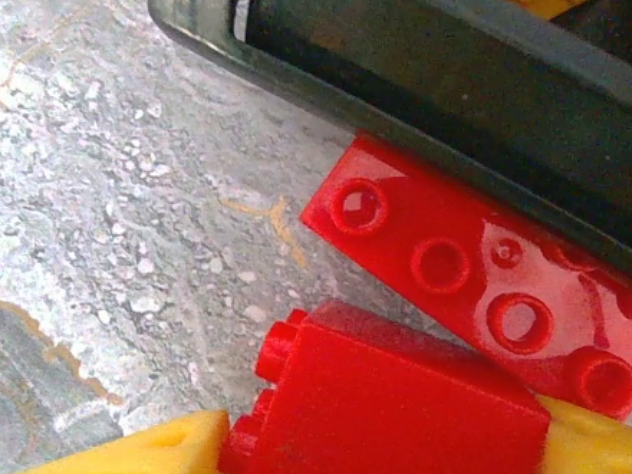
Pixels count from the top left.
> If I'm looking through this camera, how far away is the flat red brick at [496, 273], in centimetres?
8.6 cm
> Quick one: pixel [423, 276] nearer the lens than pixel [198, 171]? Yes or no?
yes
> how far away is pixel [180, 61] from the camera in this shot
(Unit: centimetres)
11.8 cm
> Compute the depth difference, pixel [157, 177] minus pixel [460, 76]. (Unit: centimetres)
4.7 cm
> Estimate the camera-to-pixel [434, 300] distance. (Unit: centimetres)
8.8 cm
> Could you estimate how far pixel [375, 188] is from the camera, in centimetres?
8.8 cm
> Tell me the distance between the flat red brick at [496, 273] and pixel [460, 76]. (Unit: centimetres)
3.2 cm
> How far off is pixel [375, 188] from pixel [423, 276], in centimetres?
1.6 cm
